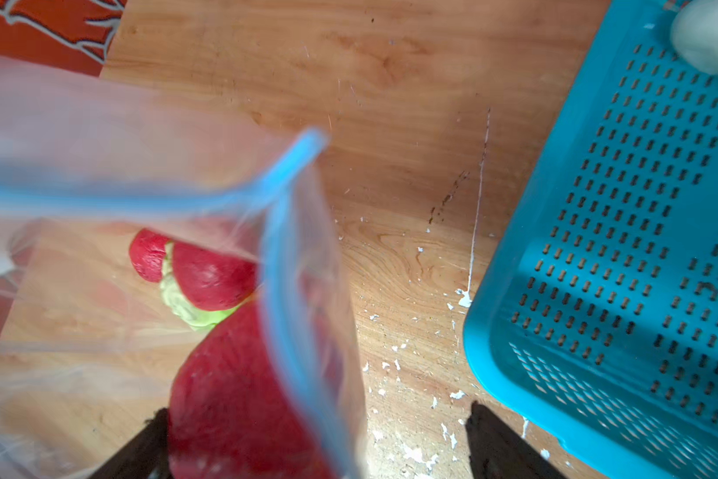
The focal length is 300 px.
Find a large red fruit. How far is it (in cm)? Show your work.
Location: (246, 455)
Endpoints: (169, 456), (288, 401)
Size in pixels = sqrt((288 - 169)^2 + (456 - 401)^2) = 131 px
Physical size: about 3.4 cm
Distance = focal length * physical size / size in pixels = 300 * 3.4 / 131 = 7.8 cm
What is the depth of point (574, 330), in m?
0.239
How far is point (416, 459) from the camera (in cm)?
25.8
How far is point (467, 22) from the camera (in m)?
0.305
